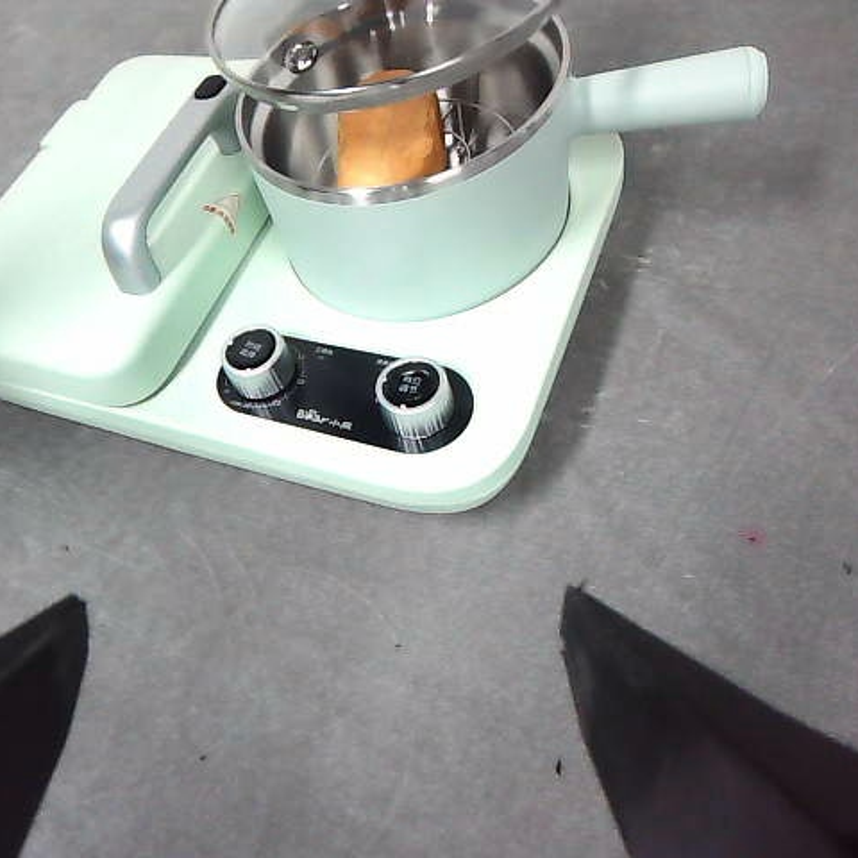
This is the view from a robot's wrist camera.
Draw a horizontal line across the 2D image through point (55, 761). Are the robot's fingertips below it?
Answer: No
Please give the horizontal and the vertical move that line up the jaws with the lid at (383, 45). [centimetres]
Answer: Right 3.0 centimeters, then up 10.4 centimeters
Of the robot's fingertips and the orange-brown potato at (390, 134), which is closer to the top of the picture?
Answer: The orange-brown potato at (390, 134)
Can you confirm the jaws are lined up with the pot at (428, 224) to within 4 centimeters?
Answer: No
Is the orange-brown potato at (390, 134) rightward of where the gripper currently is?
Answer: Yes
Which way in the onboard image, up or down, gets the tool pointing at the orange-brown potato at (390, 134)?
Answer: Up
